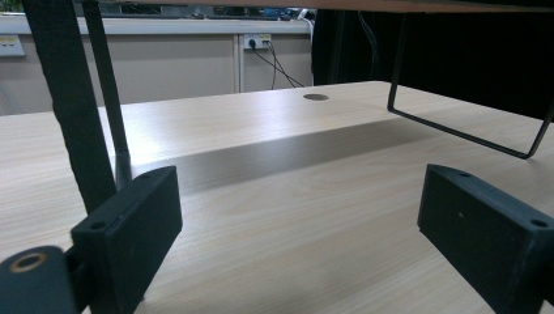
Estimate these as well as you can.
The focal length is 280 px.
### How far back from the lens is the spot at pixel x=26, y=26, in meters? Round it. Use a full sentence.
The spot at pixel x=26, y=26 sits 1.10 m from the camera.

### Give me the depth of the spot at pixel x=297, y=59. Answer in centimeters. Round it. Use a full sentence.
From where the picture was taken, the spot at pixel x=297, y=59 is about 172 cm away.

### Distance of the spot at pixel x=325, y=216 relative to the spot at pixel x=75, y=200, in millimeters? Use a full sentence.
From the spot at pixel x=75, y=200 to the spot at pixel x=325, y=216 it is 199 mm.

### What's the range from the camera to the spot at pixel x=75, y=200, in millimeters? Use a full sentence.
The spot at pixel x=75, y=200 is at a depth of 225 mm.

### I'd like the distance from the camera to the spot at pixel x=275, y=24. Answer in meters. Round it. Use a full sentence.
The spot at pixel x=275, y=24 appears at a camera distance of 1.59 m.

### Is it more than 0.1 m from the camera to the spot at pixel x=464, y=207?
no

